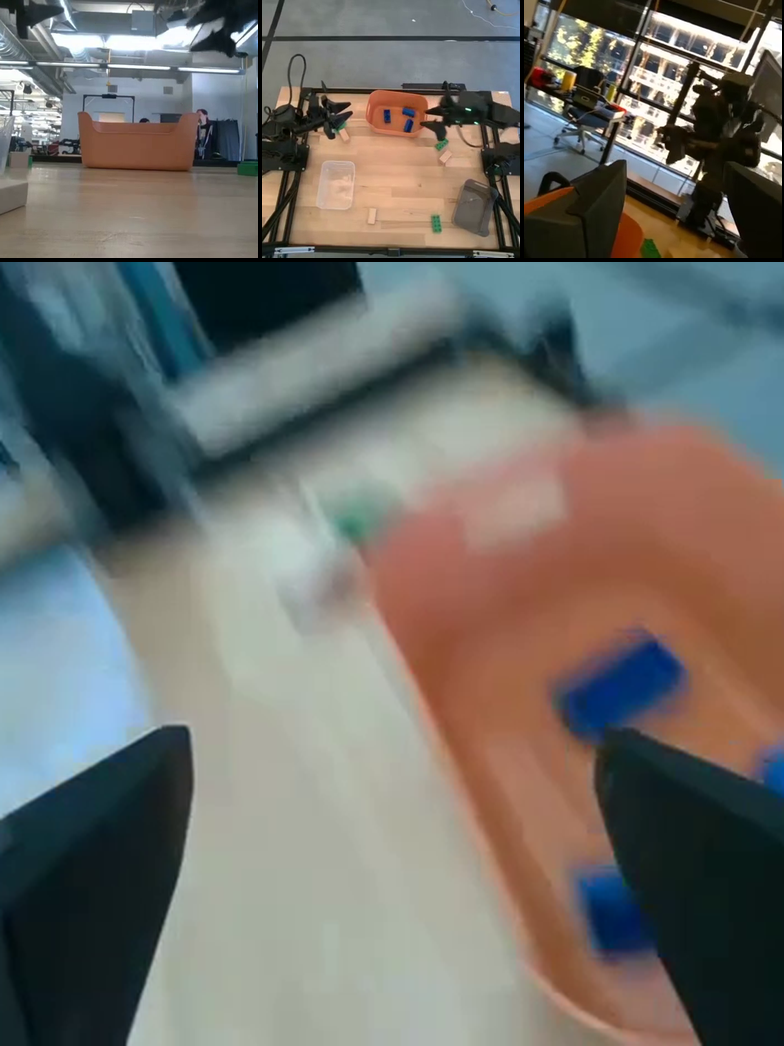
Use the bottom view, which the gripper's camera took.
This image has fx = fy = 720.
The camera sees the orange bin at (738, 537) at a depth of 0.336 meters.
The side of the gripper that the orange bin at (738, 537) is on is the right.
